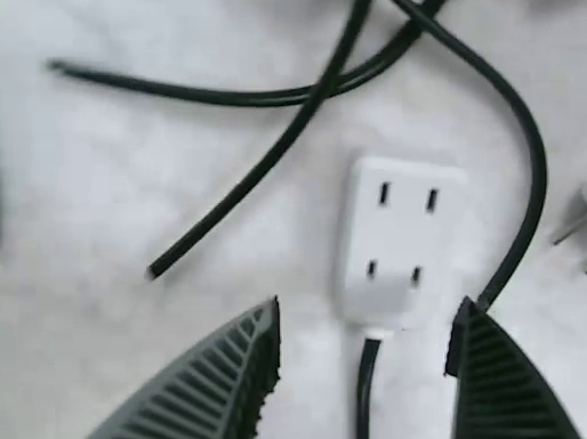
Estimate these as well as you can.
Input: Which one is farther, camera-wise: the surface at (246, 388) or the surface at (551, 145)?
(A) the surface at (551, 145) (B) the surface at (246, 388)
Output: (A) the surface at (551, 145)
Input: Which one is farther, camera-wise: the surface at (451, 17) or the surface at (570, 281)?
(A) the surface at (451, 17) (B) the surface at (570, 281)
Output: (B) the surface at (570, 281)
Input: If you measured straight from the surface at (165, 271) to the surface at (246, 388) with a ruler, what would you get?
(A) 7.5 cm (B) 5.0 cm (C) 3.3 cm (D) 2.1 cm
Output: (A) 7.5 cm
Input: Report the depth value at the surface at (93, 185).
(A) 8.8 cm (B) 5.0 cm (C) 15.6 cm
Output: (C) 15.6 cm
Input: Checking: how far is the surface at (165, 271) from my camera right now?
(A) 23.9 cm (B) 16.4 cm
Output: (B) 16.4 cm
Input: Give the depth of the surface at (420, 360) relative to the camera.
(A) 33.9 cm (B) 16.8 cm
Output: (B) 16.8 cm
